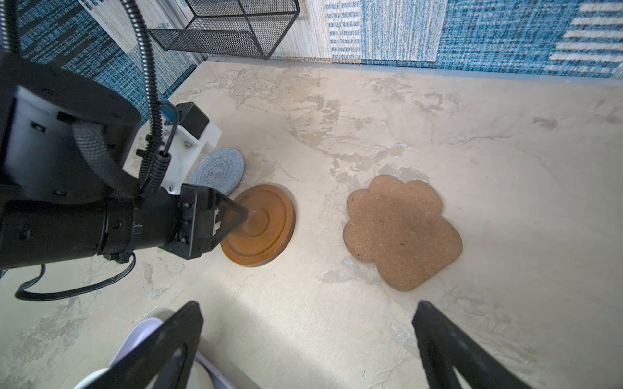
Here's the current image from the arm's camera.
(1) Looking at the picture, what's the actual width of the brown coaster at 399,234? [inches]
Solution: A gripper closing on the brown coaster at 399,234 needs an opening of about 4.5 inches.
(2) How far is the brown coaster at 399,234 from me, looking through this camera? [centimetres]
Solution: From where the picture was taken, the brown coaster at 399,234 is about 24.3 centimetres away.
